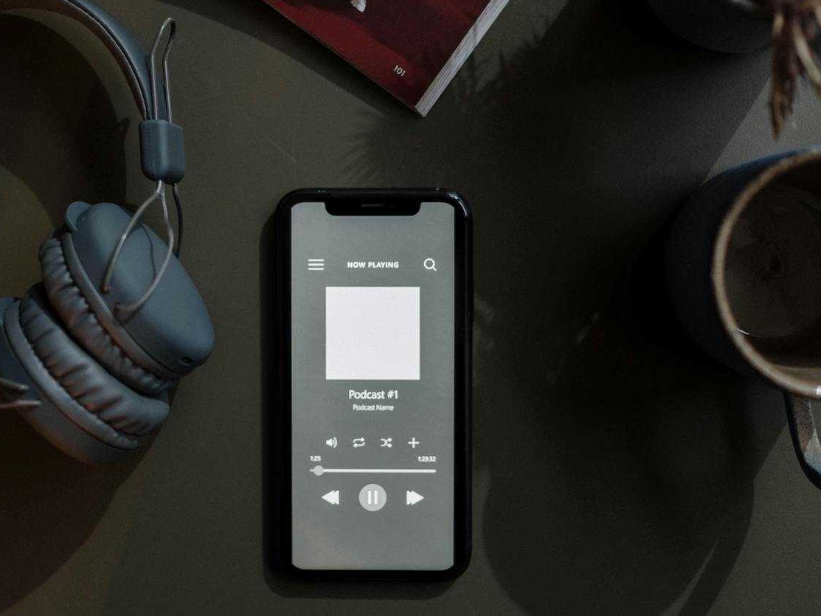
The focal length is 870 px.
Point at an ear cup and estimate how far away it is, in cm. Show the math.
Location: (132, 276)
Opposite edges: (71, 204), (197, 366)
Apparent size = √((197 - 71)² + (366 - 204)²) = 205 px
Actual size ≈ 6.9 cm
Distance = focal length · actual size / apparent size = 870 · 6.9 / 205 = 29.3 cm
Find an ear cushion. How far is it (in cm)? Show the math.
Location: (92, 324)
Opposite edges: (37, 249), (151, 393)
Apparent size = √((151 - 37)² + (393 - 249)²) = 184 px
Actual size ≈ 6.1 cm
Distance = focal length · actual size / apparent size = 870 · 6.1 / 184 = 28.8 cm
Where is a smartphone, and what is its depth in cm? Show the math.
Location: (372, 383)
Opposite edges: (372, 578), (375, 192)
Apparent size = √((375 - 372)² + (578 - 192)²) = 386 px
Actual size ≈ 15.4 cm
Distance = focal length · actual size / apparent size = 870 · 15.4 / 386 = 34.7 cm
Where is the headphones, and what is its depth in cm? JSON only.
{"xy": [88, 264], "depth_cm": 29.0}
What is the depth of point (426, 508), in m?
0.350
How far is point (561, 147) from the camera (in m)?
0.344
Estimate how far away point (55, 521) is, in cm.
35.5
